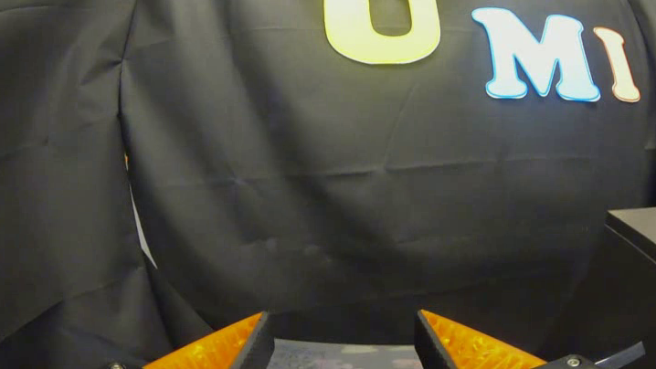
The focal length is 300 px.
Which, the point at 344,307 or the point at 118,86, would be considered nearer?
the point at 118,86

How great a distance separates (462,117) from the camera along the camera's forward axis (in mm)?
634

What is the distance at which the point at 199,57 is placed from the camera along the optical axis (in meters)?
0.571

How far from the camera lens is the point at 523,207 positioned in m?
0.650

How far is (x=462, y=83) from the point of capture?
0.623 meters

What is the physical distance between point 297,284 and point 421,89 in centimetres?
60.6

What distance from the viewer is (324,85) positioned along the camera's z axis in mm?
624

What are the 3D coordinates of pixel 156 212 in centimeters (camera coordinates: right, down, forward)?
(-39.4, 6.9, 60.4)

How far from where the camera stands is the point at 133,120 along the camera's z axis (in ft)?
1.811

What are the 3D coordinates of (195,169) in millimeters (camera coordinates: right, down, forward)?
(-289, -39, 611)

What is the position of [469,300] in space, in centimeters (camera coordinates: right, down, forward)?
(38.5, 36.8, 70.1)

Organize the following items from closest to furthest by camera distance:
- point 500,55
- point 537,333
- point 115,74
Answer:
1. point 115,74
2. point 500,55
3. point 537,333

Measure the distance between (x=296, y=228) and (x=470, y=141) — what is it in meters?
0.469

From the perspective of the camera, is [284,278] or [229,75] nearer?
[229,75]

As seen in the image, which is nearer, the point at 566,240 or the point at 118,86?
the point at 118,86

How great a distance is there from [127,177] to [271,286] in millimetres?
452

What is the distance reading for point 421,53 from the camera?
24.36 inches

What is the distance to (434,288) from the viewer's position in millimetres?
696

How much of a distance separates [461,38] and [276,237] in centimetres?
71.4

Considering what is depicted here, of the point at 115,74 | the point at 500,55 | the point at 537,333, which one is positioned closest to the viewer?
the point at 115,74

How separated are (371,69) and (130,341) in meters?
0.913

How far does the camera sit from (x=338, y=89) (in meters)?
0.627

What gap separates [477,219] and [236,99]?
0.648m
